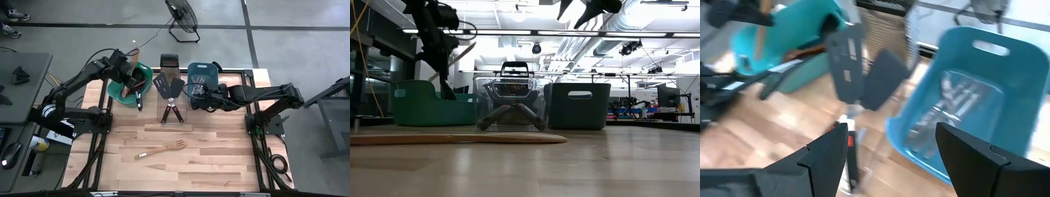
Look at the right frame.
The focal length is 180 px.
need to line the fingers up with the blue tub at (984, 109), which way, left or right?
right

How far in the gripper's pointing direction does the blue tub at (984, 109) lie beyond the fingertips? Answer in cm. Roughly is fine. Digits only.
25

